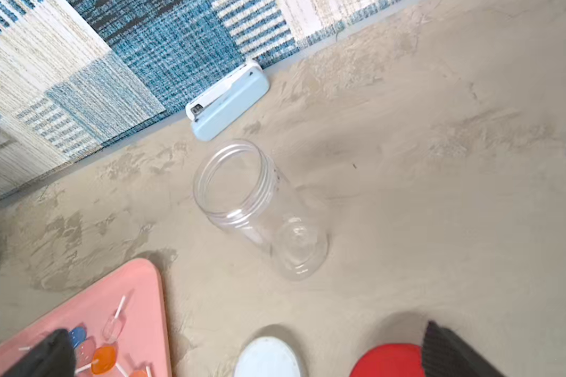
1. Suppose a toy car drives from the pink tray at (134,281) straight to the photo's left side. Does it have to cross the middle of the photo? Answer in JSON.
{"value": "no"}
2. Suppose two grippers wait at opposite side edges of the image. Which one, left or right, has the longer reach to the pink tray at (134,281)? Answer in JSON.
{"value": "right"}
